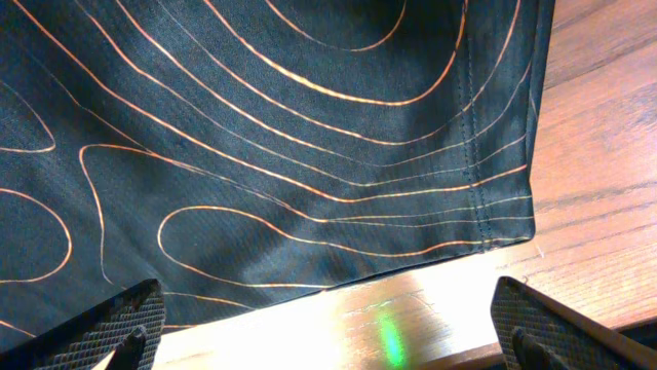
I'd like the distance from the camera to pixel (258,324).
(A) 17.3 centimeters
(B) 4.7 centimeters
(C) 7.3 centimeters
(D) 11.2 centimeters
(A)
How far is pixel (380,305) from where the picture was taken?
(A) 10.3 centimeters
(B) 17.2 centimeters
(B)
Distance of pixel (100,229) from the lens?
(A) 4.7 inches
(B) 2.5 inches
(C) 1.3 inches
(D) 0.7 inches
(A)
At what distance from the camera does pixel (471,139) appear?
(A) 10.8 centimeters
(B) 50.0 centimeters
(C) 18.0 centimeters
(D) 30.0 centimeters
(A)
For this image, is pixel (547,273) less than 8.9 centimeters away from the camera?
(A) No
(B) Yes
(A)
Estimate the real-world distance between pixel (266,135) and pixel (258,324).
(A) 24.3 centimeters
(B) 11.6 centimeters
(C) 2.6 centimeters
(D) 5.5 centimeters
(B)
